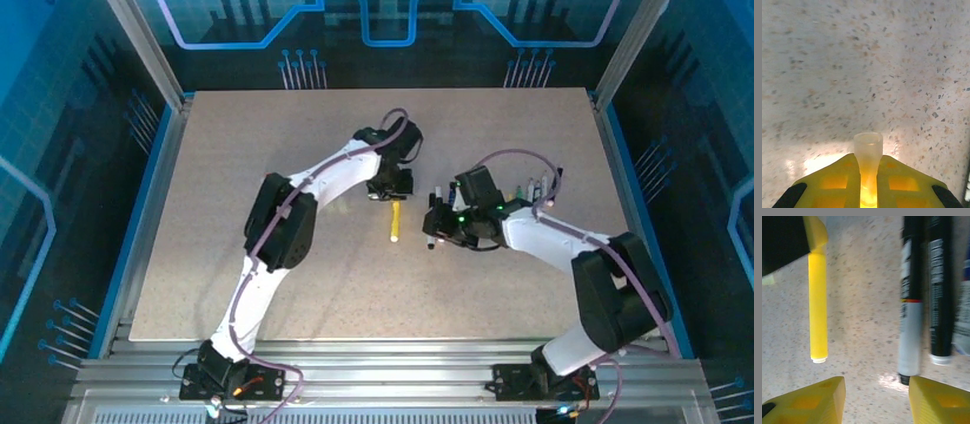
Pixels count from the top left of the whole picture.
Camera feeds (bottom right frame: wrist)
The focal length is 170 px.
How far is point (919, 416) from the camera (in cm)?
7.3
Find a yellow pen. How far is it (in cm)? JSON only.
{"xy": [818, 302], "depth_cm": 15.2}
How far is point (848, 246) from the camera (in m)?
0.16
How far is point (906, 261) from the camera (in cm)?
11.6
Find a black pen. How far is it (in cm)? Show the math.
Location: (939, 294)
Edges: (929, 290), (952, 290)
Size in pixels = 952 − 929 = 23 px
Real size ≈ 1.4 cm
Distance = focal length × real size ÷ size in pixels = 170 × 1.4 ÷ 23 = 10.3 cm
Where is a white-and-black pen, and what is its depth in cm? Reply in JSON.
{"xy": [910, 311], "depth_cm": 12.0}
